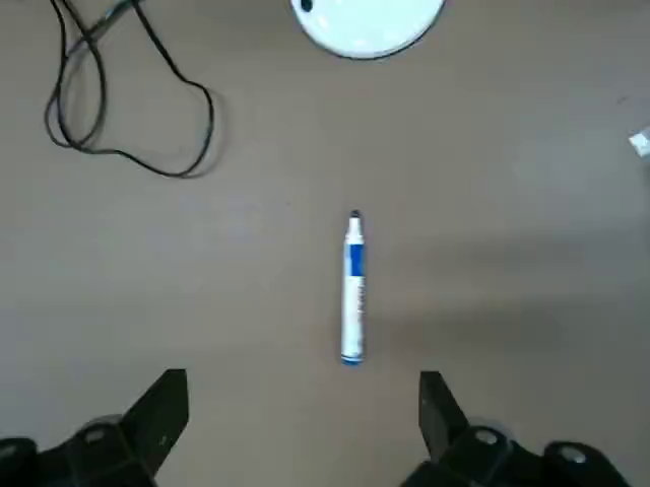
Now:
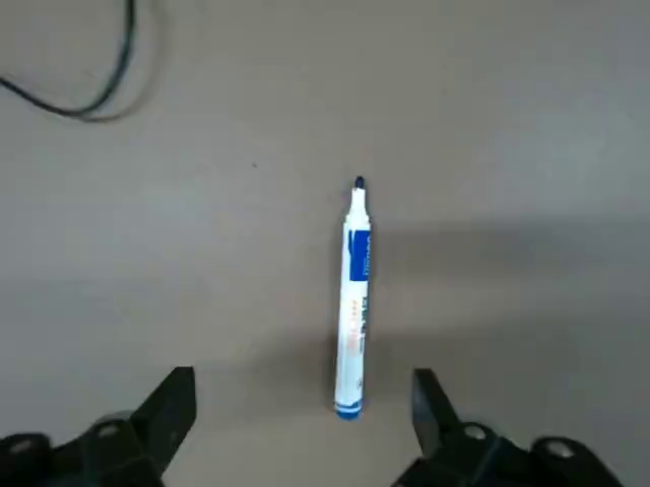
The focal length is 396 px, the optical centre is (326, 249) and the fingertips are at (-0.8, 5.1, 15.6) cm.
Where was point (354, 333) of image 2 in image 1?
[354, 309]
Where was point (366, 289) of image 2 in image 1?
[362, 282]
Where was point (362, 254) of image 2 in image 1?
[356, 259]
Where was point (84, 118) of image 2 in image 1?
[181, 176]
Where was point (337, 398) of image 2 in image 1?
[344, 352]
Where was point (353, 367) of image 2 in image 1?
[355, 332]
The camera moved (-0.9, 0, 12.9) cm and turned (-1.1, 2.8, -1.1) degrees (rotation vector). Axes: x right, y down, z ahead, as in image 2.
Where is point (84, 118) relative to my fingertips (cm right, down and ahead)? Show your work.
Same point in image 1: (181, 176)
Lens distortion: small
Corrected for the turn = (181, 176) rotated by (1.1, -2.8, 1.1) degrees = (160, 164)
Disparity in x = 160 - 84 = 76 px
Pixels from centre = 160 - 326 = -166 px
Depth = (focal length * move right - pixels from centre * move ahead) / disparity = (396 * (-0.9) - (-166) * 12.9) / 76 = (-356.4 - (-2141.4)) / 76 = 1785 / 76 = 23.5 cm
Right of the camera ≈ -14.6 cm
Down from the camera ≈ -7.9 cm
Offset = (right, down, depth) - fingertips = (-14.6, -7.9, 23.5) - (-0.8, 5.1, 15.6) = (-13.8, -13.0, 7.9) cm
Would closing now pinch that exact spot? no
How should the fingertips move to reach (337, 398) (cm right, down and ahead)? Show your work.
Same point in image 1: (344, 352)
Lens distortion: small
Corrected for the turn = (344, 352) rotated by (1.1, -2.8, 1.1) degrees = (323, 344)
Disparity in y = 344 - 398 = -54 px
Pixels from centre = 344 - 249 = 95 px
Depth = (focal length * move down - pixels from centre * move ahead) / disparity = (396 * 0 - 95 * 12.9) / (-54) = (0 - 1225.5) / (-54) = -1225.5 / (-54) = 22.7 cm
Right of the camera = (x - centre x) * depth / focal length = (337 - 326) * 22.7 / 396 = 0.6 cm
Down from the camera = (y - centre y) * depth / focal length = (398 - 249) * 22.7 / 396 = 8.5 cm
Offset = (right, down, depth) - fingertips = (0.6, 8.5, 22.7) - (-0.8, 5.1, 15.6) = (1.4, 3.4, 7.1) cm
Would closing now pinch that exact spot? no
